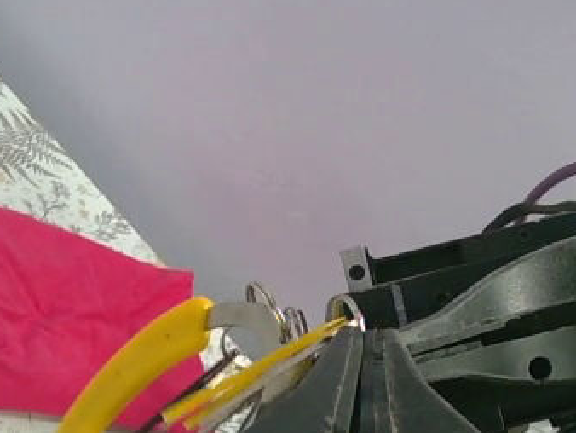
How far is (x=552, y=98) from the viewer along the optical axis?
0.704m

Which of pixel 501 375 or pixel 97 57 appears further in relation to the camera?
pixel 97 57

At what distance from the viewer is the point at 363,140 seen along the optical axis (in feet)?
2.524

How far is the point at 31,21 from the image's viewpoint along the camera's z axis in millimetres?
836

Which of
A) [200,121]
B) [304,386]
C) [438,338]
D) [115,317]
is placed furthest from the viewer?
[200,121]

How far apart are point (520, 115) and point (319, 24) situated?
24.5 cm

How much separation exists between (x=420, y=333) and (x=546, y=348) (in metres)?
0.054

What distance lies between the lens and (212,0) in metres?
0.776

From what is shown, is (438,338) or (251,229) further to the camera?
(251,229)

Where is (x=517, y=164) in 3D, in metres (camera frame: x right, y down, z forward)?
(0.259, -0.059, 0.730)

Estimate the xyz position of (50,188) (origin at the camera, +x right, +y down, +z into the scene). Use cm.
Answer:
(-25.0, -2.9, 74.4)

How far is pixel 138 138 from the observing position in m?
0.839

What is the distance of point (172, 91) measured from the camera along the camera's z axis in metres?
0.813

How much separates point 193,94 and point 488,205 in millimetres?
368

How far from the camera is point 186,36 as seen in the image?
0.794 meters

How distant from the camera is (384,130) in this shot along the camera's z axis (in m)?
0.761

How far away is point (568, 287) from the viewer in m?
0.212

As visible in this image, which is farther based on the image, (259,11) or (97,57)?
(97,57)

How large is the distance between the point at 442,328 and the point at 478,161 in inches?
23.27

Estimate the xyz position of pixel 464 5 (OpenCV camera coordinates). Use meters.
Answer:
(0.189, -0.226, 0.706)

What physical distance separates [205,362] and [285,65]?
343 millimetres

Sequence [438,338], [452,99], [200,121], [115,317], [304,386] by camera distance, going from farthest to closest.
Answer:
[200,121], [452,99], [115,317], [438,338], [304,386]

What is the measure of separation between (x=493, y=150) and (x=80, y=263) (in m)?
0.451
